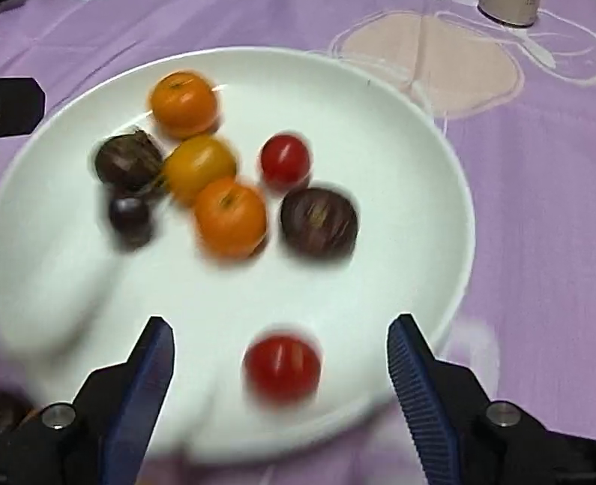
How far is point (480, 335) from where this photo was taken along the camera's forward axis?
0.208 m

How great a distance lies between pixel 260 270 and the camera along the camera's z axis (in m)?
0.229

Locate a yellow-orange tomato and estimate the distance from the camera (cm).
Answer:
(200, 167), 23.2 cm

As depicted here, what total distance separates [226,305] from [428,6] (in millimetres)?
369

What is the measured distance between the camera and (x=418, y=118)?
10.01 inches

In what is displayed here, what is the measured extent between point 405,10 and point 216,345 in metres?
0.366

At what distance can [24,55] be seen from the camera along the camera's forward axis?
377 millimetres

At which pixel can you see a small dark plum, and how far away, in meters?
(130, 217), 0.221 meters

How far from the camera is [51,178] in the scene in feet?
0.822

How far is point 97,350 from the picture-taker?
0.203 meters

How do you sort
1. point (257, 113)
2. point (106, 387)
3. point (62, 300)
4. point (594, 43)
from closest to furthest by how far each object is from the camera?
point (106, 387), point (62, 300), point (257, 113), point (594, 43)

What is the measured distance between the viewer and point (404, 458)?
0.586 ft

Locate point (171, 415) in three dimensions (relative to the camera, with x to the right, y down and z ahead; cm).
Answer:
(-5.4, 7.5, 18.4)

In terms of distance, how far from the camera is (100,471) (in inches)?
2.61

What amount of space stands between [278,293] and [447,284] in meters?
0.080

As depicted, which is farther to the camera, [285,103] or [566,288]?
[285,103]

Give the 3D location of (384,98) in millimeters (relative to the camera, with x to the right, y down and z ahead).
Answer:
(53, -87, 270)

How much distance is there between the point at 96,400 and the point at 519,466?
0.260 ft

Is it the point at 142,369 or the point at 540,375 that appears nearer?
the point at 142,369

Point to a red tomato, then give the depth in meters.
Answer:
[282, 368], 0.167 meters
